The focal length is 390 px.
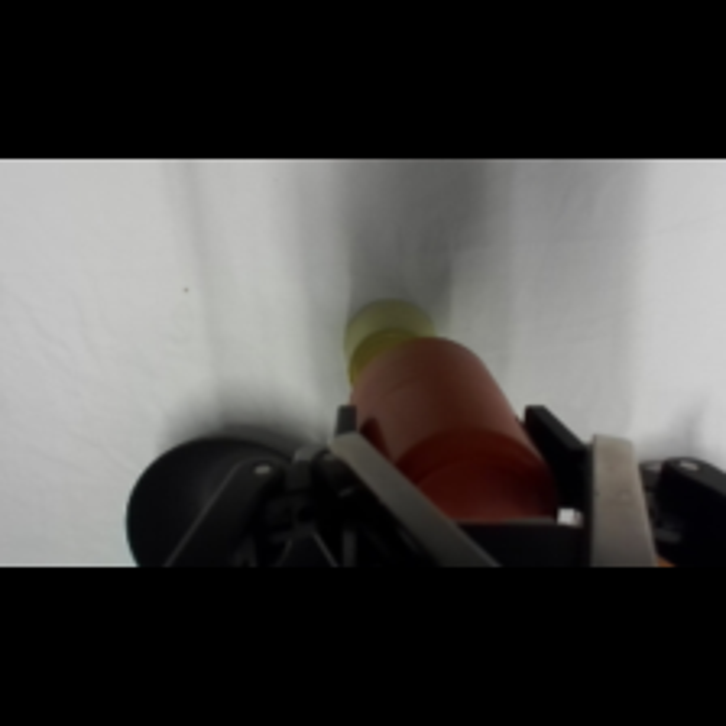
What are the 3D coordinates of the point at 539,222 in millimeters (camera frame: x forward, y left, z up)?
(301, -135, 112)

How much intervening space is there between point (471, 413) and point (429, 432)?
1.6cm

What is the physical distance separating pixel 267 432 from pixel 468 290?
21.4 centimetres

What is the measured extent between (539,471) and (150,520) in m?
0.33

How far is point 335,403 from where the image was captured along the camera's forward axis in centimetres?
34.5

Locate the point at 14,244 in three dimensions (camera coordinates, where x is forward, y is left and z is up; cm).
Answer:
(32.1, 28.6, 10.1)

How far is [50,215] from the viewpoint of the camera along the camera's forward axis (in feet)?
1.03

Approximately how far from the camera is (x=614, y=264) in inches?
12.07

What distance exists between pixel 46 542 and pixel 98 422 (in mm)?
153

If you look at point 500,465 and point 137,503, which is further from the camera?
point 137,503

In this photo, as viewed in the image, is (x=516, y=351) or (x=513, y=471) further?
(x=516, y=351)

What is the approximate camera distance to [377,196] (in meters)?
0.30

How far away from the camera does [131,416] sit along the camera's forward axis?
35.6 centimetres

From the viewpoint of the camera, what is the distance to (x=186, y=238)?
31.4 centimetres

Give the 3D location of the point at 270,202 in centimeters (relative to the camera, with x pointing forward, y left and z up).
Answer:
(30.5, 7.3, 12.9)

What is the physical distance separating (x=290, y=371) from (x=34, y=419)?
0.24m

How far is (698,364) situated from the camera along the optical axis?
324 mm

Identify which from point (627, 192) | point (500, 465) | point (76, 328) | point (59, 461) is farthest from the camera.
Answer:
point (59, 461)

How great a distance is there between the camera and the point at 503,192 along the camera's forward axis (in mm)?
297

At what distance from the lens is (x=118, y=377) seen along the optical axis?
347mm

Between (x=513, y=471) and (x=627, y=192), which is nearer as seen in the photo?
(x=513, y=471)

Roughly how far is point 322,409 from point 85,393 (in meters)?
0.21

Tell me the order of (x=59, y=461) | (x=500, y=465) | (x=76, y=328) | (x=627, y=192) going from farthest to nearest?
1. (x=59, y=461)
2. (x=76, y=328)
3. (x=627, y=192)
4. (x=500, y=465)
